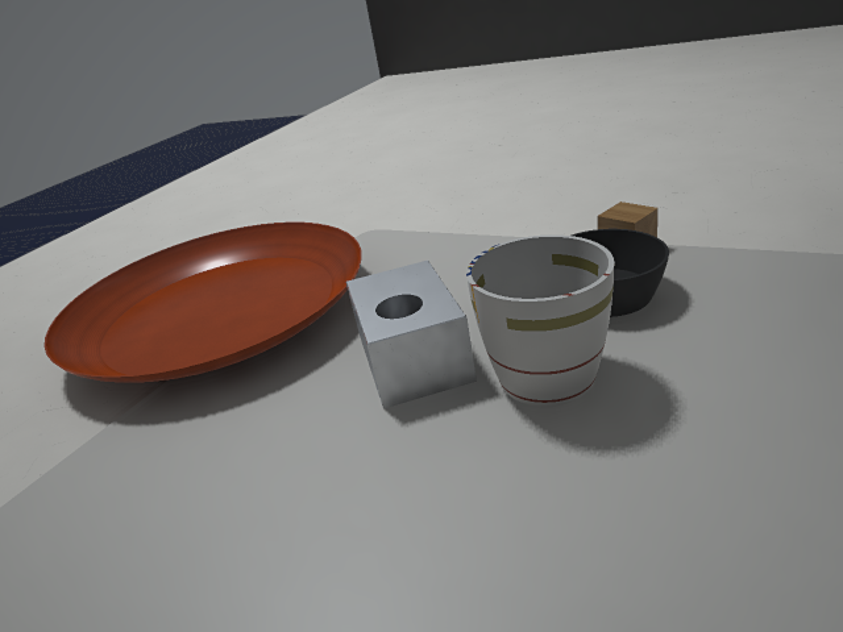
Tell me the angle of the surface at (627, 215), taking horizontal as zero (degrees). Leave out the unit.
2
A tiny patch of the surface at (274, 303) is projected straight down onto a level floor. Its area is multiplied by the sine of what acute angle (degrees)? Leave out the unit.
90
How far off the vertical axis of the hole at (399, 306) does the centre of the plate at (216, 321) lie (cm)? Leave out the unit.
13.9
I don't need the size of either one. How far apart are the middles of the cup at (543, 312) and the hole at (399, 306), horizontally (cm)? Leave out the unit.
6.1
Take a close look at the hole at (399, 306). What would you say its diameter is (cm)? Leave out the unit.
2.1
